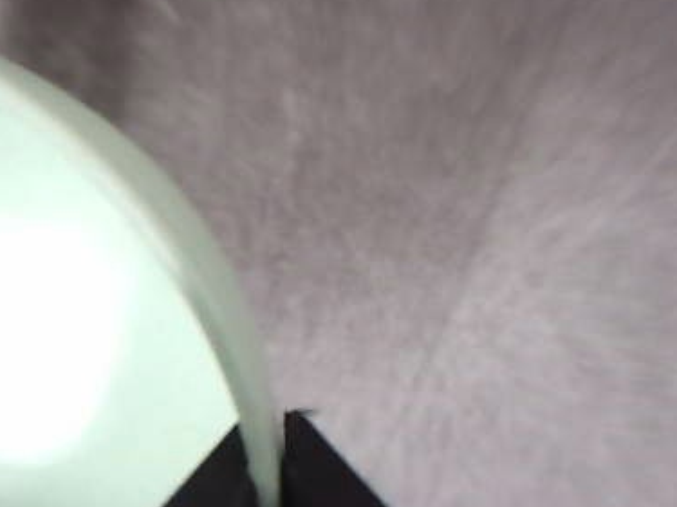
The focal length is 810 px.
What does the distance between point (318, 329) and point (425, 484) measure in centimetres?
5.3

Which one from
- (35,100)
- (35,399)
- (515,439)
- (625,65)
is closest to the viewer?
(35,100)

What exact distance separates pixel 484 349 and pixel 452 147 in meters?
0.054

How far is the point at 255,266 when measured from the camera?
22.1cm

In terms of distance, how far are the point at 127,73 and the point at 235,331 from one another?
13.4 cm

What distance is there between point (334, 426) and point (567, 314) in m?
0.069

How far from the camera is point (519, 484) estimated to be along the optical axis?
0.748 ft

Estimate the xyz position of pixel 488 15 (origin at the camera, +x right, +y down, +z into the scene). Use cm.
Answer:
(3.6, -5.8, 20.4)

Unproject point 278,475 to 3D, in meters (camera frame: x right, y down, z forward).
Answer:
(-0.008, 0.029, 0.108)

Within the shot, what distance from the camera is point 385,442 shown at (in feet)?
0.750

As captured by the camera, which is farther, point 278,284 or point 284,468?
point 278,284

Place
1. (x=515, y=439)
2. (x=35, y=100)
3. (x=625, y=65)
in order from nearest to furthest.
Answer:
1. (x=35, y=100)
2. (x=625, y=65)
3. (x=515, y=439)

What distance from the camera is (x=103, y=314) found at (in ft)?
0.500

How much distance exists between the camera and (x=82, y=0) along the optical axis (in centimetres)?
21.0

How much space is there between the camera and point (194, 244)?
0.105 meters

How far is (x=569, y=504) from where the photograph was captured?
22.8 centimetres

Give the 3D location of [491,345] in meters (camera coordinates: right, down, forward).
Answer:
(0.040, 0.024, 0.221)

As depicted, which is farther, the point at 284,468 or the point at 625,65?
the point at 625,65

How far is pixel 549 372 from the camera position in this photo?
8.69 inches

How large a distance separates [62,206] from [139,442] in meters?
0.047

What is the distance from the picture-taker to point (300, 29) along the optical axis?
20.7 cm

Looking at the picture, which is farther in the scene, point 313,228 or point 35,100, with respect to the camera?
point 313,228

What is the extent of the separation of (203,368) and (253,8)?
0.106 metres
